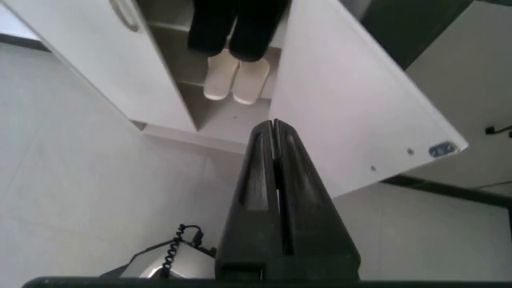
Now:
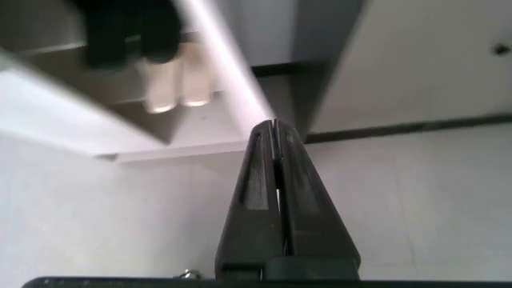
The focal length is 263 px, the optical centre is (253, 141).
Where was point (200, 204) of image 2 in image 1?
[204, 191]
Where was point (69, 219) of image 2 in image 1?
[83, 169]
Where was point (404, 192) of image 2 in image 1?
[383, 236]
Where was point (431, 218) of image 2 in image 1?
[401, 266]
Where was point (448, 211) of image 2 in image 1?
[417, 264]
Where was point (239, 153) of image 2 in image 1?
hidden
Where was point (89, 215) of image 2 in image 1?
[102, 171]
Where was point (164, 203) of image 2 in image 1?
[173, 181]
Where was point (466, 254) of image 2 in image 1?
out of view
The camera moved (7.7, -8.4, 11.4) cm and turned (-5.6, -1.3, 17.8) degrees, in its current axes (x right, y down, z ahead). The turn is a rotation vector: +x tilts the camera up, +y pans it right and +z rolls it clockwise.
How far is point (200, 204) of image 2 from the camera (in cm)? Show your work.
Match in image 1: (204, 191)
Lens distortion: small
Without the rotation = (204, 191) rotated by (5.6, 1.3, -17.8) degrees = (224, 176)
Disparity in y = 176 − 204 = -28 px
Pixels from centre = 176 − 141 = 35 px
Depth = (focal length × move down − pixels from centre × move ahead) / disparity = (263 × (-8.4) − 35 × 11.4) / (-28) = (-2209.2 − 399) / (-28) = -2608.2 / (-28) = 93.1 cm
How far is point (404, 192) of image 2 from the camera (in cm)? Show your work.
Match in image 1: (383, 236)
Lens distortion: small
Without the rotation = (383, 236) rotated by (5.6, 1.3, -17.8) degrees = (406, 165)
Disparity in y = 165 − 192 = -27 px
Pixels from centre = 165 − 141 = 24 px
Depth = (focal length × move down − pixels from centre × move ahead) / disparity = (263 × (-8.4) − 24 × 11.4) / (-27) = (-2209.2 − 273.6) / (-27) = -2482.8 / (-27) = 92.0 cm
